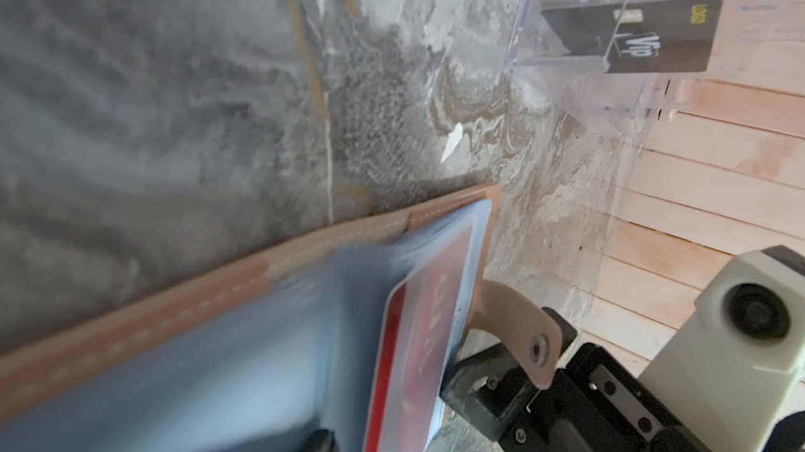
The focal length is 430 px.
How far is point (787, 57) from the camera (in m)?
0.621
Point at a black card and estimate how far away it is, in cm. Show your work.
Position in the image: (664, 34)
Opposite edges: (564, 44), (714, 32)
Size in pixels = √((714 - 564)² + (44 - 32)²) = 150 px
Real size ≈ 5.0 cm
Distance = focal length × real size / size in pixels = 430 × 5.0 / 150 = 14.3 cm
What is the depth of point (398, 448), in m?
0.132
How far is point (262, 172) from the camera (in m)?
0.073
